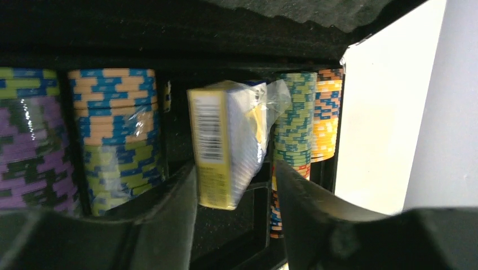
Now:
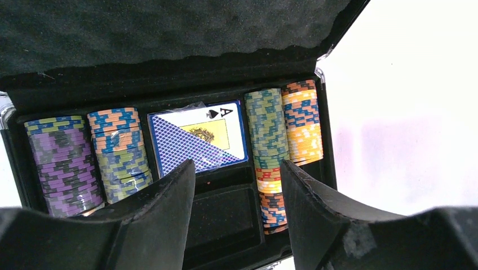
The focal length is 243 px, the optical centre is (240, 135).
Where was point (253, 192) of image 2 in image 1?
[268, 192]
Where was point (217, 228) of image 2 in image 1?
[219, 235]
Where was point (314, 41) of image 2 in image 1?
[353, 25]
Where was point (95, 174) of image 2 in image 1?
[76, 180]
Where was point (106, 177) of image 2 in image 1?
[103, 185]
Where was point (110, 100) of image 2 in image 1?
[120, 52]
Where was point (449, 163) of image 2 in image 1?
[385, 156]
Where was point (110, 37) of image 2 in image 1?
out of view
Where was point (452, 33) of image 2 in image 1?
[406, 45]
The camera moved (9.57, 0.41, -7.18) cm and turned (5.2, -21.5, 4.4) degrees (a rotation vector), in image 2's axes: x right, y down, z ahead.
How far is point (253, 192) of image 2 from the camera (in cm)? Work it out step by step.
Same point in image 1: (268, 192)
Lens distortion: small
With the camera's turn undone = (268, 192) rotated by (-5.2, 21.5, -4.4) degrees = (378, 219)
Parallax in x = 378 − 253 = 125 px
Pixels from centre = 378 − 240 = 138 px
Depth = (focal length × move right − pixels from centre × move ahead) / parallax = (243 × 9.57 − 138 × (-7.18)) / 125 = (2325.51 − (-990.84)) / 125 = 3316.35 / 125 = 26.5 cm
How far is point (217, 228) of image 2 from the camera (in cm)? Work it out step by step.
Same point in image 1: (219, 235)
Lens distortion: small
With the camera's turn undone = (219, 235) rotated by (-5.2, 21.5, -4.4) degrees = (323, 265)
Parallax in x = 323 − 217 = 106 px
Pixels from centre = 323 − 240 = 83 px
Depth = (focal length × move right − pixels from centre × move ahead) / parallax = (243 × 9.57 − 83 × (-7.18)) / 106 = (2325.51 − (-595.94)) / 106 = 2921.45 / 106 = 27.6 cm
